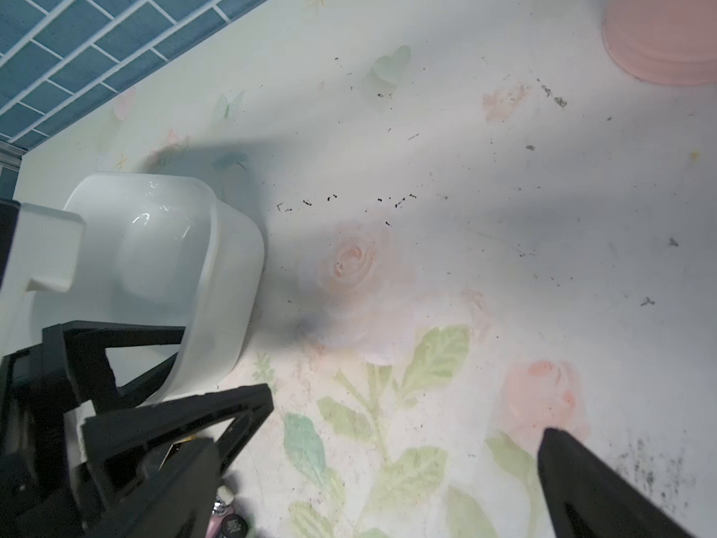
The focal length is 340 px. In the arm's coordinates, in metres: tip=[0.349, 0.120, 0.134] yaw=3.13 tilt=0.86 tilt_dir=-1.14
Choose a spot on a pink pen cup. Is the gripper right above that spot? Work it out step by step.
Pink pen cup: at (695, 23)
Spot straight below the gripper: (464, 403)
Error right in the image ≈ 0.133 m
Error up in the image ≈ 0.176 m
Image right, in the arm's axes = (cos(yaw), sin(yaw)) = (cos(3.13), sin(3.13)) = (-1.000, 0.012)
Image up, in the arm's axes = (-sin(yaw), cos(yaw)) = (-0.012, -1.000)
Move = error right × image right + error up × image up = 0.133 × (-1.000, 0.012) + 0.176 × (-0.012, -1.000) = (-0.135, -0.174) m
New position = tip + move = (0.349, 0.120) + (-0.135, -0.174) = (0.214, -0.054) m
Distance to move = √((-0.135)² + (-0.174)²) = 0.220 m
Lined up (within 0.02 m)? 0.220 ≥ 0.02, so no
